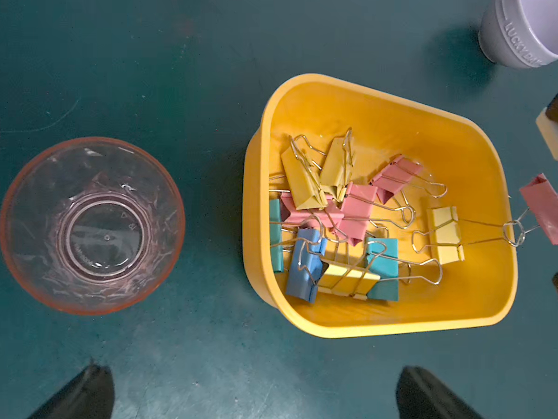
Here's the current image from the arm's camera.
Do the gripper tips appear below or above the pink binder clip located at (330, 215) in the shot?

below

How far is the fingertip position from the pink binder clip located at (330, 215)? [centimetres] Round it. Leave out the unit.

17

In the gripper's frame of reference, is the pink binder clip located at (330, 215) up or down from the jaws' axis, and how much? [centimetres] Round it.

down: 3

